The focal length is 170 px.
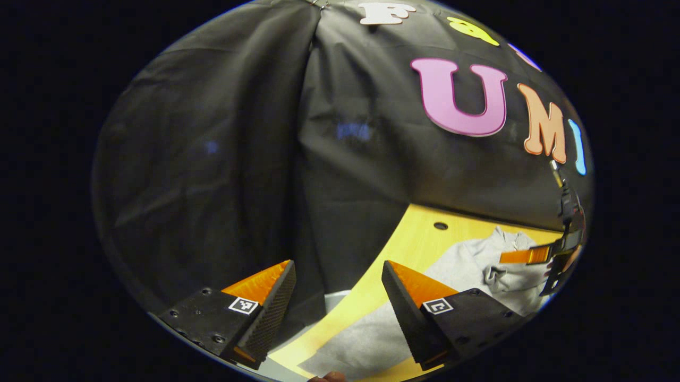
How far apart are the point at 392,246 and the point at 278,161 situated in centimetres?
43.1

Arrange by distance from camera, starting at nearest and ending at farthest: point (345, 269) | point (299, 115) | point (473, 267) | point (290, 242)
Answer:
point (473, 267) < point (299, 115) < point (290, 242) < point (345, 269)

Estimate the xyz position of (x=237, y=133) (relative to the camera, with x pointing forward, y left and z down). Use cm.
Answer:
(32.9, 24.2, -16.2)

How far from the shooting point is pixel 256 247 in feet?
1.397

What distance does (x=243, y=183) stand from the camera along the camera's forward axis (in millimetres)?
369

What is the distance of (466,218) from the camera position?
0.517 m

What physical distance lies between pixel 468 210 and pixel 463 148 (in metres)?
0.261

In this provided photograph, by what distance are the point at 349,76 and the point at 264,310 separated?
0.646 m

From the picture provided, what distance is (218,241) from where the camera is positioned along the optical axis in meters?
0.313

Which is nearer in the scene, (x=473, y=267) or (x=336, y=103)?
(x=473, y=267)

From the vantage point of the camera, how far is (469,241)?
1.223ft

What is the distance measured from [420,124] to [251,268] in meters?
0.716

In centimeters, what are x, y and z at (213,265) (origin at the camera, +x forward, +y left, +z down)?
(29.5, 30.7, 19.9)

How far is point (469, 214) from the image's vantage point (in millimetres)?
506

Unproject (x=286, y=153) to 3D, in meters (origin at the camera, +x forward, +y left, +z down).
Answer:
(0.499, 0.167, -0.143)

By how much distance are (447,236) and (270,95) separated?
715 mm

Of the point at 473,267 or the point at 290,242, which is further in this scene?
the point at 290,242

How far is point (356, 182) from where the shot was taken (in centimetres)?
60.6

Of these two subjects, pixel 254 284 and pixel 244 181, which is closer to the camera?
pixel 254 284

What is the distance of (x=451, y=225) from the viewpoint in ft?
1.619

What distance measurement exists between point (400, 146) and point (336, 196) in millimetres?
310

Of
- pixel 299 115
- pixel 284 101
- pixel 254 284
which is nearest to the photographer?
pixel 254 284

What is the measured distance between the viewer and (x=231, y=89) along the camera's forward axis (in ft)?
0.911
